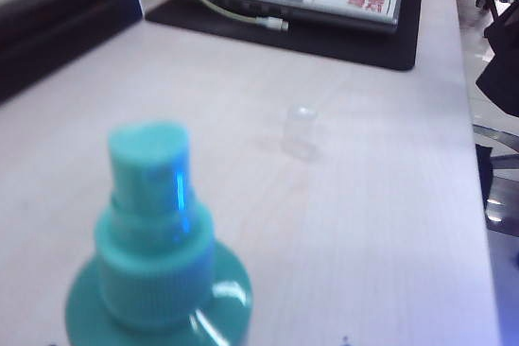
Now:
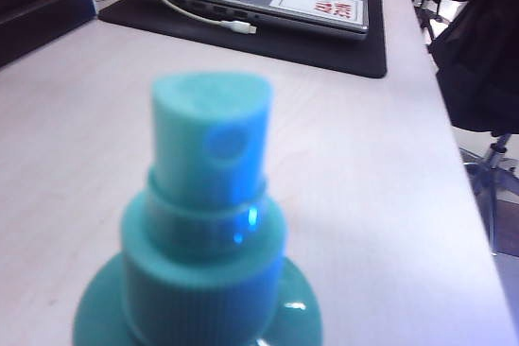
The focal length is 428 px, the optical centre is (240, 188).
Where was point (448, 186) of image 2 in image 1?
[458, 177]
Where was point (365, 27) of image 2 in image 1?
[396, 21]
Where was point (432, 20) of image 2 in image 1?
[496, 0]
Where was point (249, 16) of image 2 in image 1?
[283, 12]
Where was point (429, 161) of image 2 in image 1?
[444, 152]
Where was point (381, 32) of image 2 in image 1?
[415, 23]
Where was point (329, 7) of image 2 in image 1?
[362, 0]
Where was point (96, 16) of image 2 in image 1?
[143, 17]
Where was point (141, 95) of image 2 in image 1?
[178, 91]
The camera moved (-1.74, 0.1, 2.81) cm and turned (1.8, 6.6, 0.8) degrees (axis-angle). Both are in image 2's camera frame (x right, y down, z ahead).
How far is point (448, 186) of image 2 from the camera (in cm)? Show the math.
Same point in image 1: (458, 177)
Lens distortion: small
Corrected for the turn = (458, 177) rotated by (-1.8, -6.6, -0.8) degrees = (399, 188)
Parallax in x = 399 - 448 = -49 px
Pixels from centre = 399 - 240 = 159 px
Depth = (focal length * move right - pixels from centre * move ahead) / parallax = (428 * (-1.74) - 159 * 2.81) / (-49) = (-744.72 - 446.79) / (-49) = -1191.51 / (-49) = 24.3 cm
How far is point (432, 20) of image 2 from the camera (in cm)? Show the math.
Same point in image 1: (496, 0)
Lens distortion: small
Corrected for the turn = (496, 0) rotated by (-1.8, -6.6, -0.8) degrees = (428, 23)
Parallax in x = 428 - 432 = -4 px, too small to triangulate
Depth by eye: about 255.8 cm
